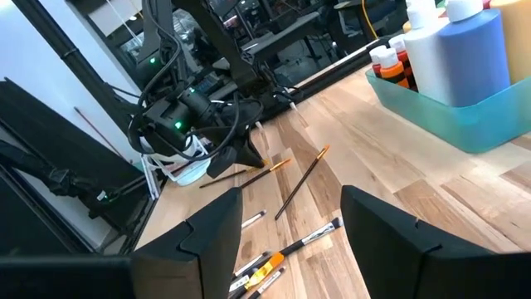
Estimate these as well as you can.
Is the paintbrush located at 325,149 at a distance of less than 20cm from the tips of the gripper fingers? Reply YES or NO. NO
